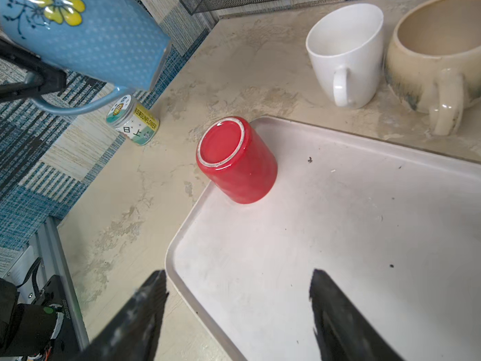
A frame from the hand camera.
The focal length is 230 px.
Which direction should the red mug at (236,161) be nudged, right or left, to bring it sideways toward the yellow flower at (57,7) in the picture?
left
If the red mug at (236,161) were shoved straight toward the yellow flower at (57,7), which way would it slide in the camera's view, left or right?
left
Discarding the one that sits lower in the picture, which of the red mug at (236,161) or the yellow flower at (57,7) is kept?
the yellow flower
